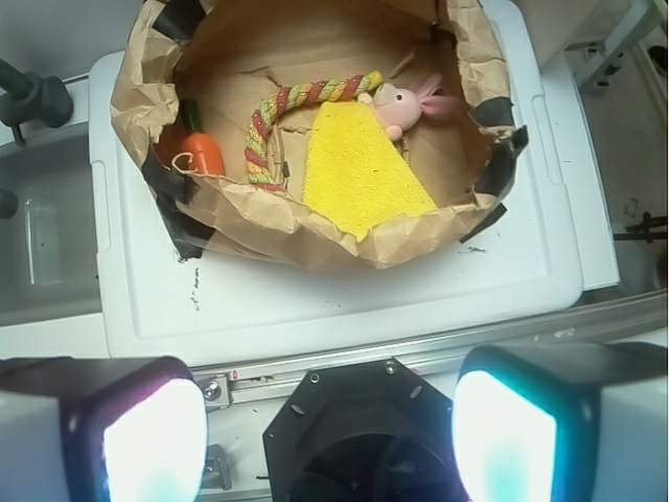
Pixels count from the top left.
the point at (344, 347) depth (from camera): 28.2 cm
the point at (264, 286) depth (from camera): 28.8 cm
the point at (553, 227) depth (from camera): 28.0 cm
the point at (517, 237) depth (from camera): 28.2 cm
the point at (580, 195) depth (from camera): 28.1 cm
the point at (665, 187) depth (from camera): 85.7 cm
